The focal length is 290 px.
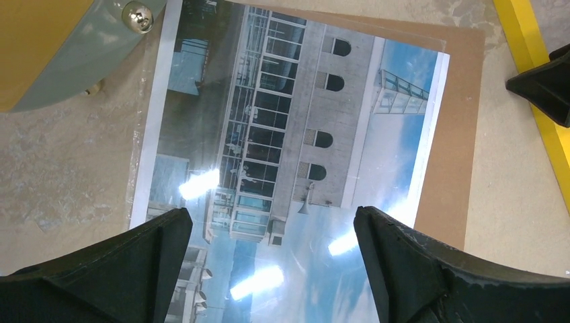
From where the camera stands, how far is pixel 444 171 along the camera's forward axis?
0.32 metres

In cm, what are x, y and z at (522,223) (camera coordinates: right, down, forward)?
(27.6, 7.0, 33.7)

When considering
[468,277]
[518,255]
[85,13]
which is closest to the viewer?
[468,277]

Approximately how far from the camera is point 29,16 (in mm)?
156

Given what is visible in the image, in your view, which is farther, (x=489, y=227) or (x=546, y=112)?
(x=489, y=227)

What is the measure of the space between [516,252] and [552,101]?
17.7 centimetres

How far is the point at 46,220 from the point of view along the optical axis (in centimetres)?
28.6

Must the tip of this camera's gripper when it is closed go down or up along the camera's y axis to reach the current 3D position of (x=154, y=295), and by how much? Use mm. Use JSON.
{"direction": "down", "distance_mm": 25}

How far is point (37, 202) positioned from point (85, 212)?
4.7 cm

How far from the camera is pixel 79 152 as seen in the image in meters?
0.28

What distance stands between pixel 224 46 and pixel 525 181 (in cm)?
37.0

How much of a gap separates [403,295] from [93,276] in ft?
0.31

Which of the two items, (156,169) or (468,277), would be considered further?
(156,169)

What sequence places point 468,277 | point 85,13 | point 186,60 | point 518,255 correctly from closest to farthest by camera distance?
point 468,277, point 85,13, point 186,60, point 518,255

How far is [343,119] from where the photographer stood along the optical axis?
0.30 meters

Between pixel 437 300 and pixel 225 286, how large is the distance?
271 mm

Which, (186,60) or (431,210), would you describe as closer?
(186,60)

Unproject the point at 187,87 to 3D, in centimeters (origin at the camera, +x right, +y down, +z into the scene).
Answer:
(-10.1, -7.6, 28.6)

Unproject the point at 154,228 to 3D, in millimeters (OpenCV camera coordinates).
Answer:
(-51, 24, 109)

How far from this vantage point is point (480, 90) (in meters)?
0.32

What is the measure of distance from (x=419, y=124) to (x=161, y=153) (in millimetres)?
272

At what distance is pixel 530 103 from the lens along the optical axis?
0.33 m

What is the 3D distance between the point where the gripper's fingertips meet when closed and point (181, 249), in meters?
0.05

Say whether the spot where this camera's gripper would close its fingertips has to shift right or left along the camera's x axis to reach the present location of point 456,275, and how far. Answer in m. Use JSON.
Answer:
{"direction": "right", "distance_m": 0.046}

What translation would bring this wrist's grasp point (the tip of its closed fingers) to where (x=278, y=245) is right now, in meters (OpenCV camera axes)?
(-0.004, 0.062, 0.159)

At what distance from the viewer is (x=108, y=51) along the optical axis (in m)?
0.23

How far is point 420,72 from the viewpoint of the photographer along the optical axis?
1.011ft
